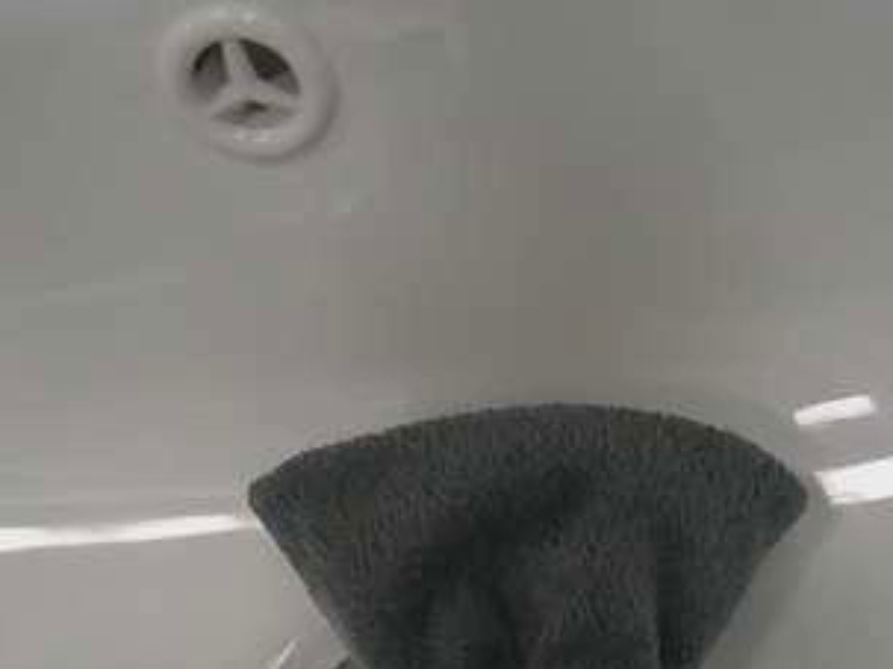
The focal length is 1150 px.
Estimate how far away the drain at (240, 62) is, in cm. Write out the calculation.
Actual size ≈ 2.6 cm
Edge pixels: (209, 12), (294, 150)
Size in pixels = √((294 - 209)² + (150 - 12)²) = 162 px
Distance from the camera = focal length × actual size / size in pixels = 1150 × 2.6 / 162 = 18.5 cm
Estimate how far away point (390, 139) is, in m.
0.202
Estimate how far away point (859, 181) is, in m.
0.201
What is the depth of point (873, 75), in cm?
18.8
